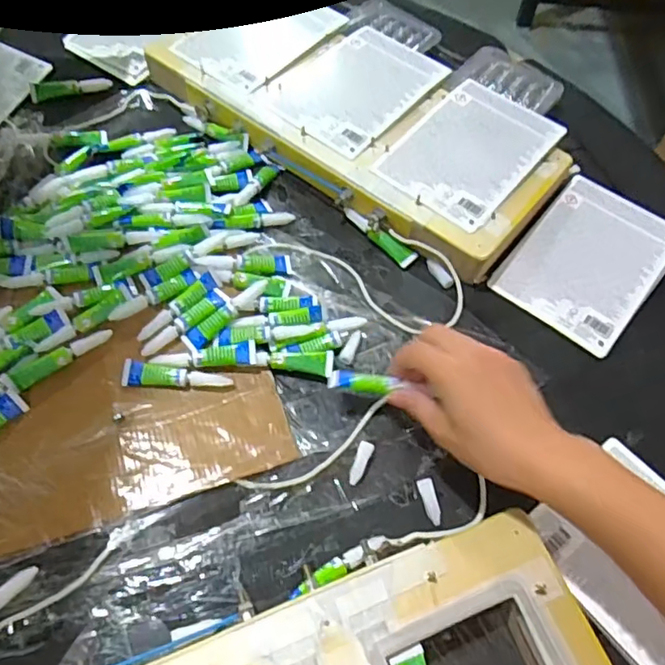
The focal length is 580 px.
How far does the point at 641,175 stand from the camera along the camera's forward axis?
606 mm

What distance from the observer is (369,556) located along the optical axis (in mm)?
375

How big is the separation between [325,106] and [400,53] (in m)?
0.117

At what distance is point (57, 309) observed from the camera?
460mm

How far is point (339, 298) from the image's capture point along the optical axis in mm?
504

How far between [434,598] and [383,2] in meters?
0.667

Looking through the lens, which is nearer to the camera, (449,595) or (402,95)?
(449,595)

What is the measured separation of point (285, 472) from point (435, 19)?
0.570m

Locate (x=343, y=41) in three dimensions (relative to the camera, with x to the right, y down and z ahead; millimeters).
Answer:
(12, -315, 627)

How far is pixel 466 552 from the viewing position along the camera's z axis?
370 mm

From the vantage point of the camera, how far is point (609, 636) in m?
0.375

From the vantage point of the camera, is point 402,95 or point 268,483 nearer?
point 268,483

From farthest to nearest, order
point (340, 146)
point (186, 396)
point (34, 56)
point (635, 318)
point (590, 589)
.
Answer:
point (34, 56) > point (340, 146) > point (635, 318) > point (186, 396) > point (590, 589)

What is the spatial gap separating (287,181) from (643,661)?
0.478 m

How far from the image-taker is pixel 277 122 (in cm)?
55.8

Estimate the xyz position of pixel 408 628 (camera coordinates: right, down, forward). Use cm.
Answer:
(4.5, 17.6, 34.5)

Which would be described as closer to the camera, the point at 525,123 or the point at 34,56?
the point at 525,123

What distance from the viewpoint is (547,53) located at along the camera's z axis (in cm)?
208.5

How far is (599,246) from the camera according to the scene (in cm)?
53.3

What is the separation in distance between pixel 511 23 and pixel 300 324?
6.804ft

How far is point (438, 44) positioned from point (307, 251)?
0.341m

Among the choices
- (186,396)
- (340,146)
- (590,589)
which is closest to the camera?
(590,589)

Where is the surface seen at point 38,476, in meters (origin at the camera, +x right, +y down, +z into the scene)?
(-0.209, 0.103, 0.412)
